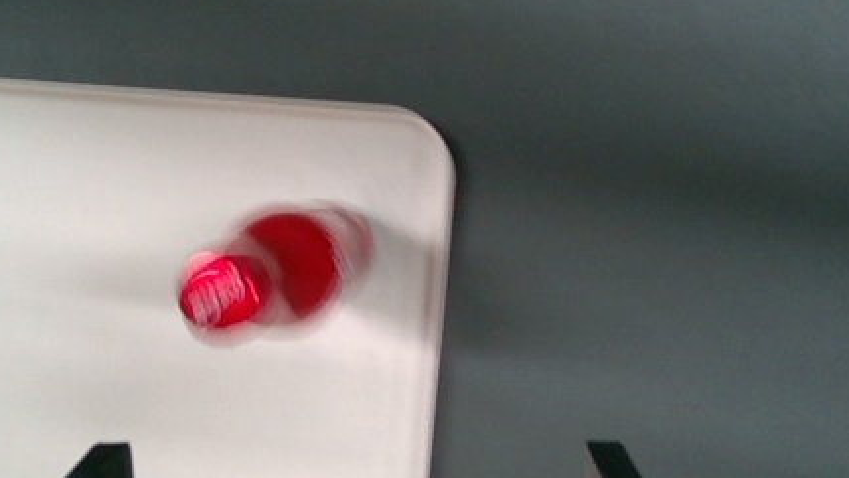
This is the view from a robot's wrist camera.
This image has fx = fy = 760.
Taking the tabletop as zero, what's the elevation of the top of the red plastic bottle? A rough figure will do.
18cm
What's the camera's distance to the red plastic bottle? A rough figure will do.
27cm
